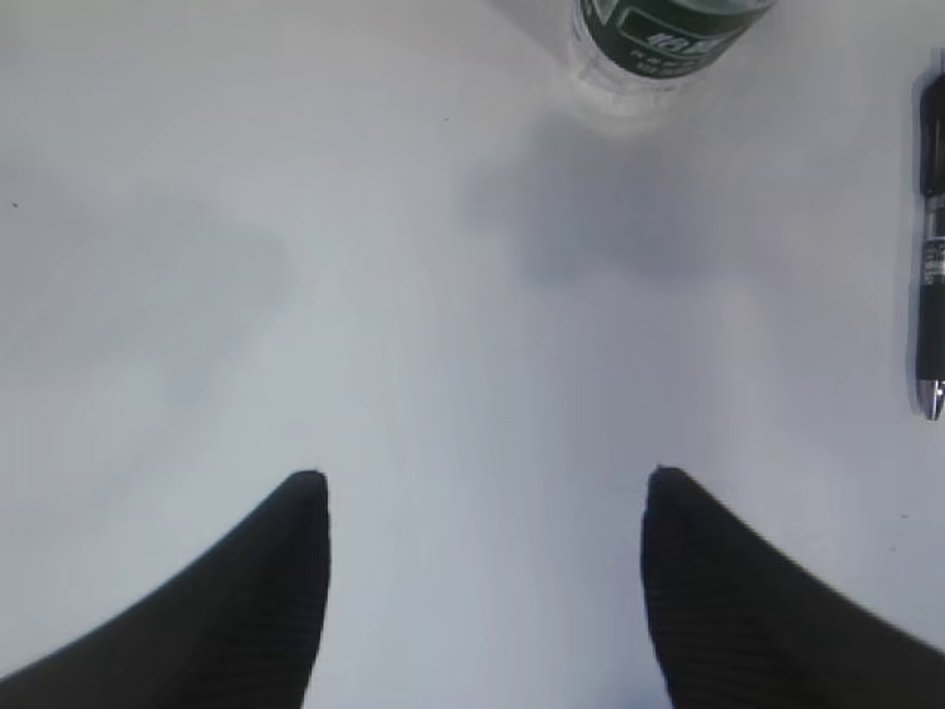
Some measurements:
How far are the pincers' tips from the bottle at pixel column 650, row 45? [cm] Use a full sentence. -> Distance from the claw tips to the bottle at pixel column 650, row 45 is estimated at 16.6 cm.
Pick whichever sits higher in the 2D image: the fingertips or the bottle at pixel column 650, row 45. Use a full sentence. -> The bottle at pixel column 650, row 45 is higher in the 2D image.
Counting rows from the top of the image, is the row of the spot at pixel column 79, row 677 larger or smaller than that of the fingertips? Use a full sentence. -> The row number is larger for the spot at pixel column 79, row 677.
